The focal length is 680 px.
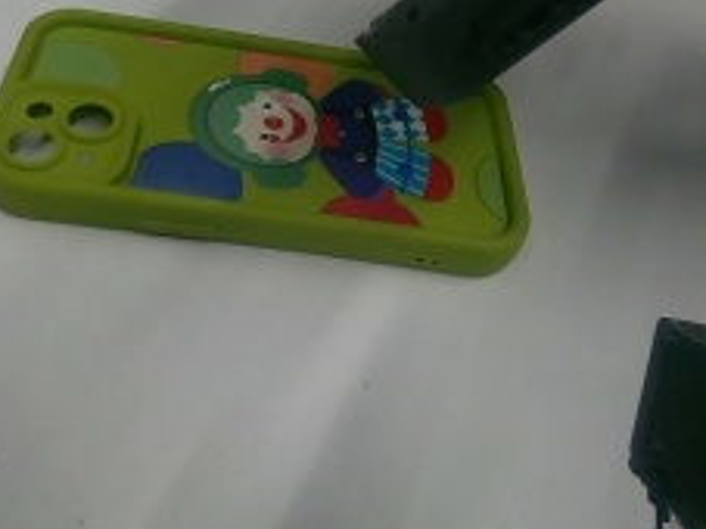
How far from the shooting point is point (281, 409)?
15.8 centimetres

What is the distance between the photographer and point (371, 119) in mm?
208

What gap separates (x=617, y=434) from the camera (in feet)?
0.587

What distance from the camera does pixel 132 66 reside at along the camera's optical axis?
198 mm

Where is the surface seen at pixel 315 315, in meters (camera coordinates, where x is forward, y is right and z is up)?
(0.176, -0.010, -0.013)

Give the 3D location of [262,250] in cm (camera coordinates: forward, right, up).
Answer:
(18.3, -2.5, 0.4)

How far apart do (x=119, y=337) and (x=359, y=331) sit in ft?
0.199

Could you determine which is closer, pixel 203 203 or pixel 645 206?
pixel 203 203

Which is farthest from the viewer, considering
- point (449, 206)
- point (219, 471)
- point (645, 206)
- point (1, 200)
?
point (645, 206)

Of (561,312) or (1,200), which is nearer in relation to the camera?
(1,200)

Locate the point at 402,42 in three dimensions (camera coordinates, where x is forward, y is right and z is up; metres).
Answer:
(0.128, 0.008, 0.040)

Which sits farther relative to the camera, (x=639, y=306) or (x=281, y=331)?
(x=639, y=306)

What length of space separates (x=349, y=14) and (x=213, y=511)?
18.7 centimetres

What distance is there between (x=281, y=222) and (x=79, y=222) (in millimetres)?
54

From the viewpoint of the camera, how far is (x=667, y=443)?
0.087 meters

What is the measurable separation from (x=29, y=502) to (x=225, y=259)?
7.7 cm

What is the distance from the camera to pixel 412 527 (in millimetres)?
151

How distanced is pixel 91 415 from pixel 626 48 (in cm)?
24.1

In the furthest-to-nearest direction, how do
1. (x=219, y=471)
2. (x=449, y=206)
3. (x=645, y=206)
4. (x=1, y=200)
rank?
(x=645, y=206), (x=449, y=206), (x=1, y=200), (x=219, y=471)

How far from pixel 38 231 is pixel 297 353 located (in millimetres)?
75

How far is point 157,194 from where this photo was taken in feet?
0.561

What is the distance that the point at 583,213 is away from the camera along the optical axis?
8.76 inches

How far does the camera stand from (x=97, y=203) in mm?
168
